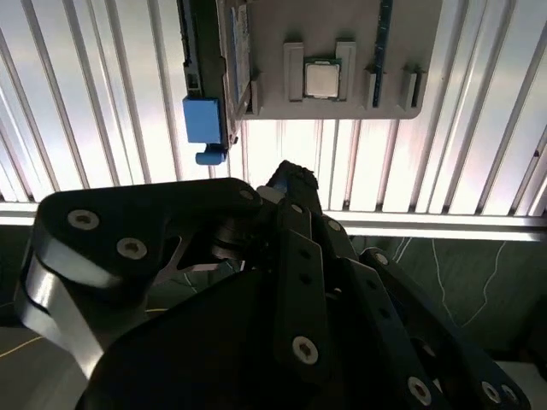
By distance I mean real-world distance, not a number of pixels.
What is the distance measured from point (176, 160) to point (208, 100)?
21.4 centimetres

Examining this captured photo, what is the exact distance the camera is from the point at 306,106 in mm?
342

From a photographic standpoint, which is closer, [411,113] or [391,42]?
[391,42]

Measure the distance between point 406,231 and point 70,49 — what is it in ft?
1.397

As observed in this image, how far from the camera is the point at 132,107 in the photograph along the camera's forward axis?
0.364 meters

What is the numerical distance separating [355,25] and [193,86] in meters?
0.187

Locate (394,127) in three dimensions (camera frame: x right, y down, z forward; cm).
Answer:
(13.1, -8.1, 36.1)

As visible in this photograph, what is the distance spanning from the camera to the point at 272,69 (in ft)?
1.066

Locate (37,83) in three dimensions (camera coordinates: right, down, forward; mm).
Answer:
(-247, -126, 352)

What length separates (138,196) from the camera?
0.087 meters

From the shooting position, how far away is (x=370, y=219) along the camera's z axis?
422 millimetres

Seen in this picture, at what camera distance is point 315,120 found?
35.9cm

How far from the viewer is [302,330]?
0.068 meters

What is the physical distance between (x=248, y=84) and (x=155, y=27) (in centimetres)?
11.5

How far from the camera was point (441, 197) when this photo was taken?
0.400 metres

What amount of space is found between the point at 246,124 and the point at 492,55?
0.248m

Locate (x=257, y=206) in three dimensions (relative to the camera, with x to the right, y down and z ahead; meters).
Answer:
(-0.005, 0.001, 0.110)

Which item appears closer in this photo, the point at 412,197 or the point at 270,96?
the point at 270,96

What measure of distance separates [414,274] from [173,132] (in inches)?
58.15

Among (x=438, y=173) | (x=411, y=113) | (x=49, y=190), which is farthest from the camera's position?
(x=49, y=190)

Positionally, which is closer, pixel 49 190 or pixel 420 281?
pixel 49 190

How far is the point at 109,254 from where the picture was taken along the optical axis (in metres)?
0.068

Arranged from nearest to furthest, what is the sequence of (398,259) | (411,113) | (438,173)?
(411,113), (438,173), (398,259)
